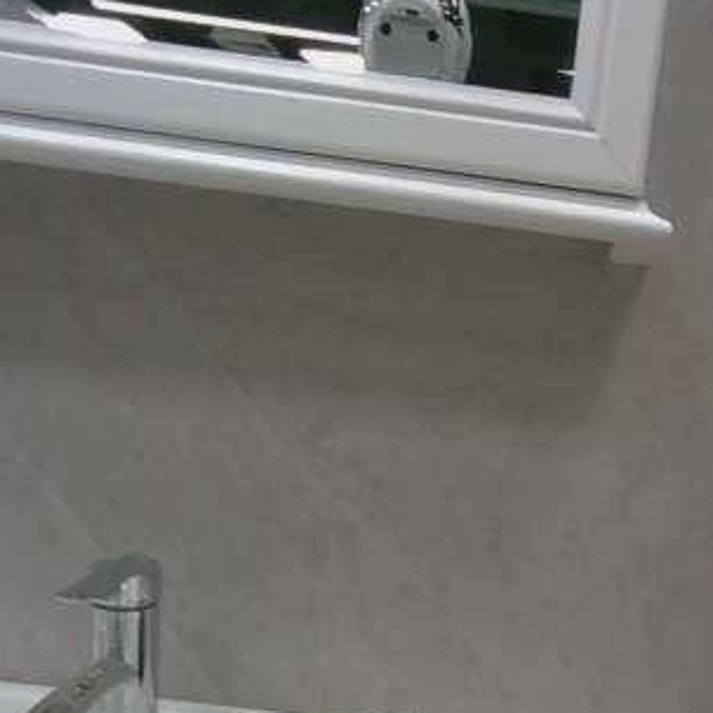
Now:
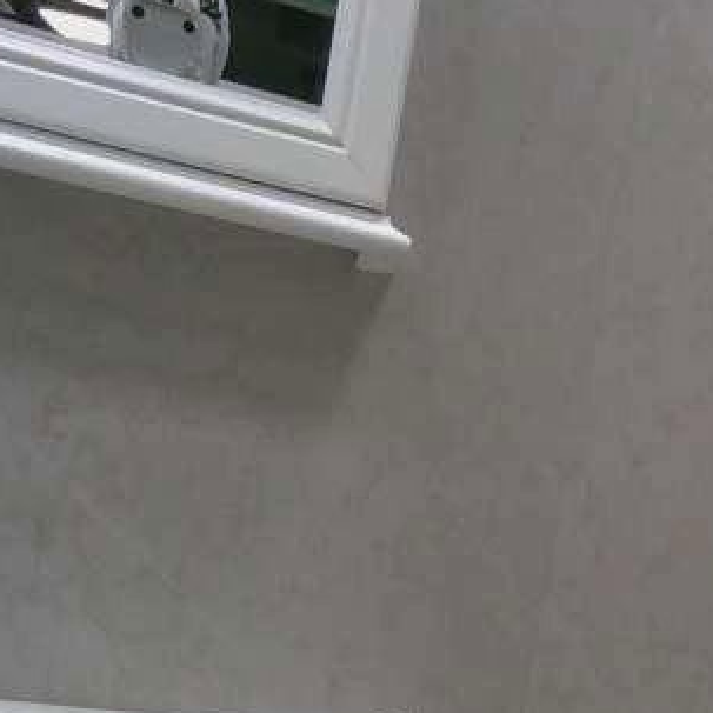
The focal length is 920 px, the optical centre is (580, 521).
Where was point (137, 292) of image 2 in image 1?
[394, 307]
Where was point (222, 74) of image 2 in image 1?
[466, 79]
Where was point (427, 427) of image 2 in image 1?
[688, 427]
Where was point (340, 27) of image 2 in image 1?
[587, 5]
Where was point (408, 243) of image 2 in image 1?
[666, 229]
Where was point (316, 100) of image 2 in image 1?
[564, 92]
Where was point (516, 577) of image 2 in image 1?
out of view
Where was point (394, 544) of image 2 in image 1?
[656, 554]
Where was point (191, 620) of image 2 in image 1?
[456, 635]
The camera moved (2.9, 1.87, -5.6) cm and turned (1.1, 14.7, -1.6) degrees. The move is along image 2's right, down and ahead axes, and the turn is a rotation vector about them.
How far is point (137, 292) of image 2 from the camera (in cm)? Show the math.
Match in image 1: (394, 307)
Lens distortion: small
With the camera's turn undone = (394, 307) rotated by (-1.1, -14.7, 1.6) degrees = (137, 298)
Parallax in y = 298 - 292 = 6 px, too small to triangulate
Depth by eye ~ 66.1 cm
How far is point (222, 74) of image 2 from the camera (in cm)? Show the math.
Match in image 1: (466, 79)
Lens distortion: small
With the camera's turn undone = (466, 79) rotated by (-1.1, -14.7, 1.6) degrees = (228, 66)
Parallax in y = 66 - 74 = -8 px, too small to triangulate
Depth by eye ~ 59.6 cm
